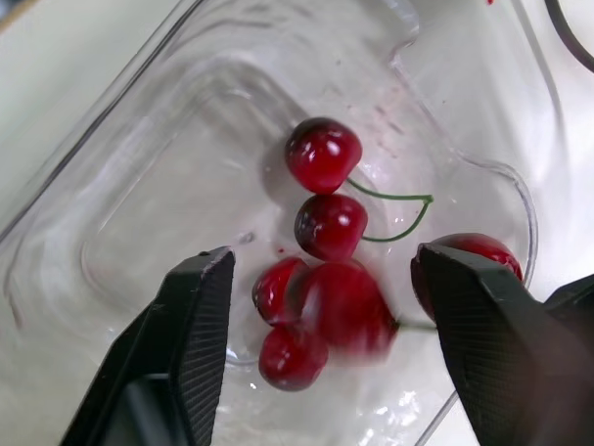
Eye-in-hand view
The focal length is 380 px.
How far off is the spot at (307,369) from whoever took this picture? 17.0 cm.
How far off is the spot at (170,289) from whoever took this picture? 7.3 cm.
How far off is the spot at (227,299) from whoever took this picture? 9.6 cm.
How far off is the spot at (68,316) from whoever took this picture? 14.9 cm.
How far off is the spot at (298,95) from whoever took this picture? 16.7 cm.
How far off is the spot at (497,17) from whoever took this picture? 20.0 cm.
